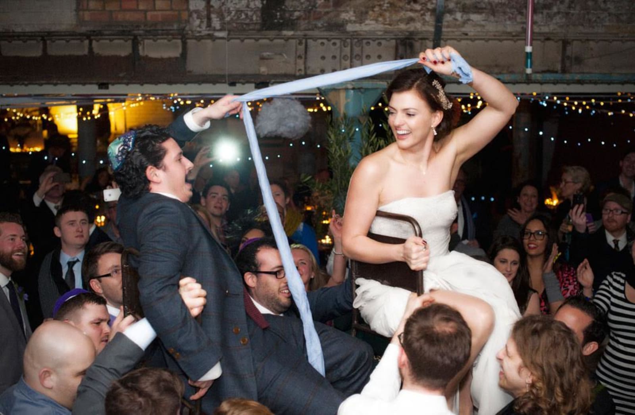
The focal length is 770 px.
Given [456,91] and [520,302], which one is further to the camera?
[456,91]

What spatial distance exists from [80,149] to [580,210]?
6574 mm

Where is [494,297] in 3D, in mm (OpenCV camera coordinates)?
(744, 379, 3258)

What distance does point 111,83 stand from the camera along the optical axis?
7.68 meters

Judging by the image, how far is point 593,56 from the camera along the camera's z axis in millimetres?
7578

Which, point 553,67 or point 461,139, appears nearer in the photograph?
point 461,139

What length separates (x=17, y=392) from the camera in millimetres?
3047

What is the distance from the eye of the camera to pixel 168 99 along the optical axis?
8531 mm

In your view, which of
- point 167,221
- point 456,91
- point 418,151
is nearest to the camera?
point 167,221

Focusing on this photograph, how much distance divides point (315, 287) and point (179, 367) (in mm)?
2054

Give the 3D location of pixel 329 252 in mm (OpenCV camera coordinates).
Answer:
(104, 401, 6863)

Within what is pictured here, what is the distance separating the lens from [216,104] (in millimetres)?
3400

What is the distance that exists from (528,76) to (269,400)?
2410 mm

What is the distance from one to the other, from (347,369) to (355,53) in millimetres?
4492

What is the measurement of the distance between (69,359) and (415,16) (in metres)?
5.59

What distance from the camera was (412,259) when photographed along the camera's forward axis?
305 centimetres

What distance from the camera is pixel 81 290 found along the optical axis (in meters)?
3.87

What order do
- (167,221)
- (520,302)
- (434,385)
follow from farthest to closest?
(520,302)
(167,221)
(434,385)

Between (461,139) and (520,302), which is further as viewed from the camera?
(520,302)

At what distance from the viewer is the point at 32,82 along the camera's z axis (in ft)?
25.3

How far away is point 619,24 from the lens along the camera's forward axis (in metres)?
7.61

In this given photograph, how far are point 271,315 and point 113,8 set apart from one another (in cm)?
504

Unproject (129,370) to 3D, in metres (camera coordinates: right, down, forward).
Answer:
(-0.69, 0.60, 2.86)
